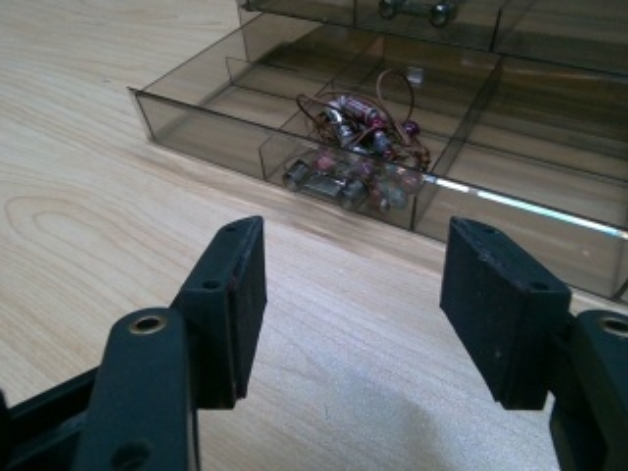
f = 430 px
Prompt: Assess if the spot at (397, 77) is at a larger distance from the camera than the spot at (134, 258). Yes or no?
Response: Yes

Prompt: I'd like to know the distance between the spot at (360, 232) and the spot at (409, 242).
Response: About 2.0 centimeters

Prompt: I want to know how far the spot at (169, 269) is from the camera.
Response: About 16.3 centimeters

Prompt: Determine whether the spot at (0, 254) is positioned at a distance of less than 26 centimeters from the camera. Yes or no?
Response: Yes

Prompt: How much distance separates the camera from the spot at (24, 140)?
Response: About 23.8 centimeters

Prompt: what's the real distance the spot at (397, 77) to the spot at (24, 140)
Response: About 21.7 centimeters

